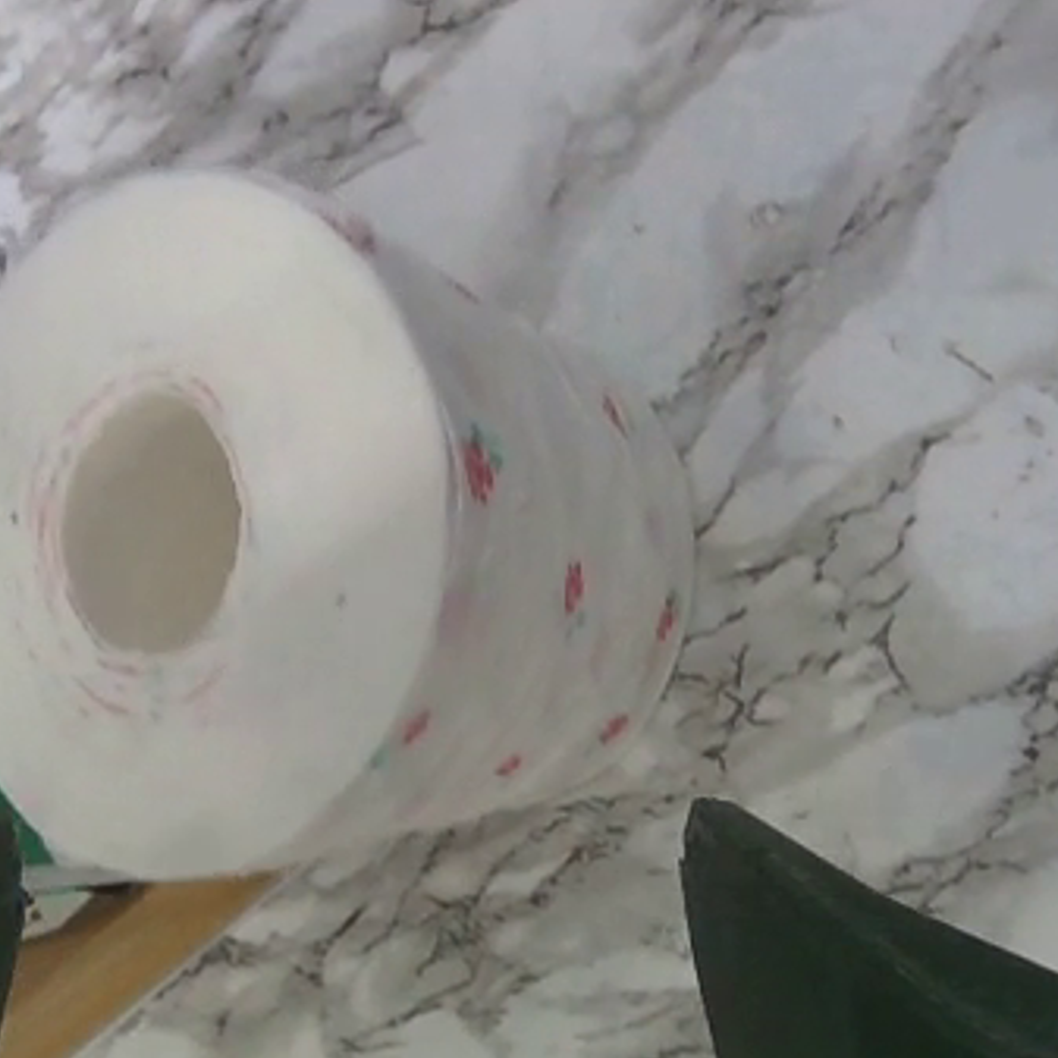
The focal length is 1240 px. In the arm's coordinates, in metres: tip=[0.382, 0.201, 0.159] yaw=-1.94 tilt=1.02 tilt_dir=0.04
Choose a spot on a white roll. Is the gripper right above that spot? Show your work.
White roll: at (309, 557)
Where the gripper would land: (720, 778)
Error right in the image ~ -0.020 m
Error up in the image ~ 0.038 m
Image right, in the arm's axes = (cos(yaw), sin(yaw)) = (cos(-1.94), sin(-1.94)) = (-0.361, -0.933)
Image up, in the arm's axes = (-sin(yaw), cos(yaw)) = (0.933, -0.361)
Move = error right * image right + error up * image up = -0.020 * (-0.361, -0.933) + 0.038 * (0.933, -0.361) = (0.043, 0.005) m
Target = tip + move = (0.382, 0.201) + (0.043, 0.005) = (0.425, 0.206) m
Length of the move = sqrt(0.043**2 + 0.005**2) = 0.043 m
Lined up (within 0.02 m)? 0.043 >= 0.02, so no
